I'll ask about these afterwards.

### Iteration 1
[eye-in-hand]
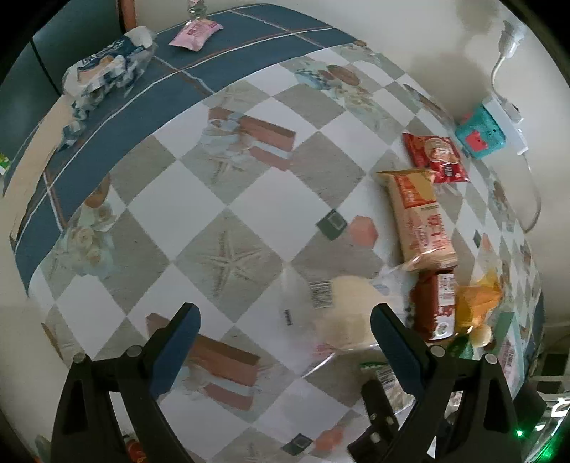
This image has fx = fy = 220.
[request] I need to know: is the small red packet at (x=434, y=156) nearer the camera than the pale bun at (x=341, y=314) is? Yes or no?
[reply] No
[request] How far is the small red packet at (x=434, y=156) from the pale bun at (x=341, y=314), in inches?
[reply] 8.5 inches
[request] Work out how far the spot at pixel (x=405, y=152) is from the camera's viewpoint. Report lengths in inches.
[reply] 8.8 inches

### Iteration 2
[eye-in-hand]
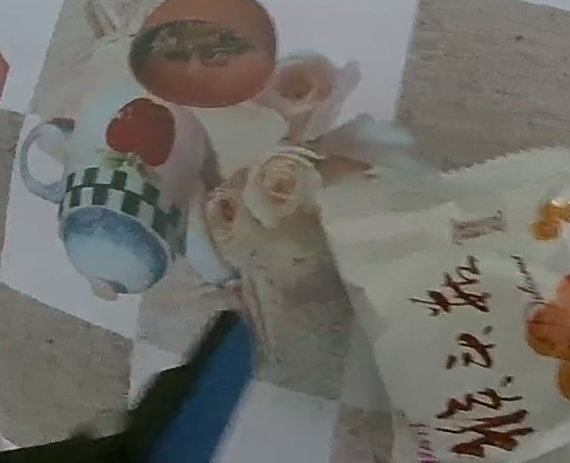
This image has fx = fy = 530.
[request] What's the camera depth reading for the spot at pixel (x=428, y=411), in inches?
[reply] 4.7 inches
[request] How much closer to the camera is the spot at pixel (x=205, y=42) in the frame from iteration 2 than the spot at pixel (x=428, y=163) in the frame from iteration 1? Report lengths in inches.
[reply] 2.0 inches
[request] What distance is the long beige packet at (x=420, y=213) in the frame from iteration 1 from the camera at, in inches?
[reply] 6.5 inches
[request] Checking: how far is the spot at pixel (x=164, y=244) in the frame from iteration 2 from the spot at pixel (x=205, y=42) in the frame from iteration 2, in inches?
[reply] 2.5 inches
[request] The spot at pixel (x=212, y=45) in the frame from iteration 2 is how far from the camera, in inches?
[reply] 6.1 inches
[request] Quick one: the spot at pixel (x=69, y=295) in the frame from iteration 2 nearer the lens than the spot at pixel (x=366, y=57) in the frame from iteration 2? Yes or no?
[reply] No
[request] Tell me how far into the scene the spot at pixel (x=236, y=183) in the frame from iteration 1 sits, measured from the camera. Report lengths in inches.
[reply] 6.8 inches
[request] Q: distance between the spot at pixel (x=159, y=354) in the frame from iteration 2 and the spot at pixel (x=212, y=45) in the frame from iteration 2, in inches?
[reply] 3.7 inches
